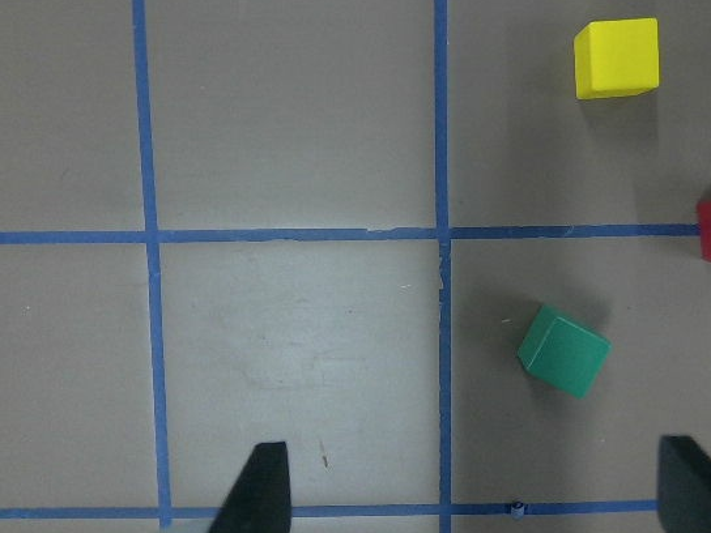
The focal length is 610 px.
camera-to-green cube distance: 459 mm
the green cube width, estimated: 60 mm
